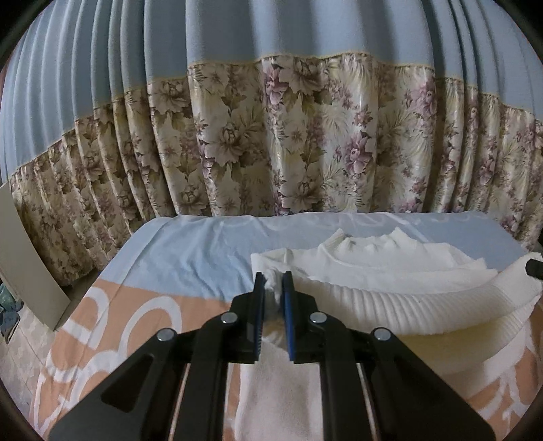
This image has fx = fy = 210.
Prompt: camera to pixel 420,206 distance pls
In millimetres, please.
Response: Roughly 564 mm.

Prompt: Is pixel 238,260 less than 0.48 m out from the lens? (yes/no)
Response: Yes.

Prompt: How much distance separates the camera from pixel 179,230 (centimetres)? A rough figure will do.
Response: Roughly 44 cm.

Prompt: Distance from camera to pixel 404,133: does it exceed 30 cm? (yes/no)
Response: Yes.

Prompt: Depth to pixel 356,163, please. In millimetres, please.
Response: Roughly 534 mm.

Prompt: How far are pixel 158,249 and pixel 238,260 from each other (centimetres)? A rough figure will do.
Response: Roughly 18 cm.

